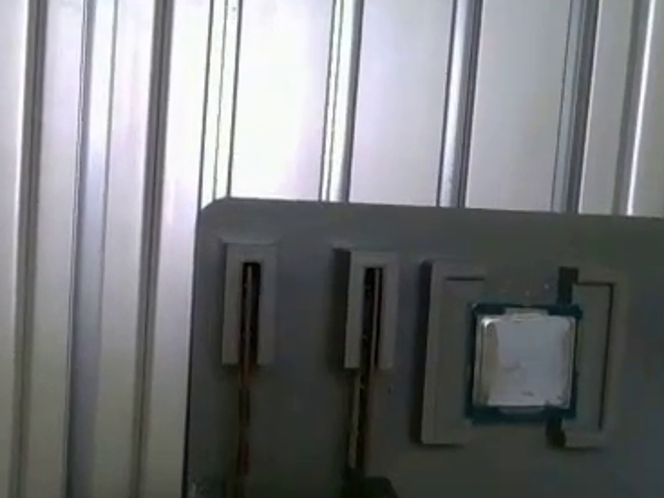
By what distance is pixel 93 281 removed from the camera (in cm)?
22.6

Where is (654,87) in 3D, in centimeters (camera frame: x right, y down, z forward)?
(10.6, -5.3, 25.8)

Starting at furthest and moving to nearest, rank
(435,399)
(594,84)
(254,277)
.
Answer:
(594,84) > (435,399) > (254,277)

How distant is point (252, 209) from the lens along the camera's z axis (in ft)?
0.744

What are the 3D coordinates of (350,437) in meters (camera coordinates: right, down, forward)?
(0.006, 0.061, 0.230)

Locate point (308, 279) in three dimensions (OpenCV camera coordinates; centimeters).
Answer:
(-0.8, 1.0, 22.8)

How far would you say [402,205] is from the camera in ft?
0.791

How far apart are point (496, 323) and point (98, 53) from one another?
0.497ft

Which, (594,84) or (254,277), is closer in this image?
(254,277)

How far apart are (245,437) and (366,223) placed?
0.078 meters

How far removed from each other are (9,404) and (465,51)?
0.189m

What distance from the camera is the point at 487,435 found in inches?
9.47

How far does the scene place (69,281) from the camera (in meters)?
0.224

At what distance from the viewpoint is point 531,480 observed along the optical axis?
24.4 centimetres

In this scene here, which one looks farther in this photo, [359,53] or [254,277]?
[359,53]

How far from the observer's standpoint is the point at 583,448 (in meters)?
0.247

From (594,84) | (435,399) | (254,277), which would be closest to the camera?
(254,277)

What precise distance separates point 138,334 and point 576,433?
0.476ft

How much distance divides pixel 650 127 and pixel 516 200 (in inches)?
2.05

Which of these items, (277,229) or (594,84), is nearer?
(277,229)

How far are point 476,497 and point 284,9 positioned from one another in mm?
172

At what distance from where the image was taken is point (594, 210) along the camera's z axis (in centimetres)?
25.4

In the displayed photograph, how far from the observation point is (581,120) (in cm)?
25.4
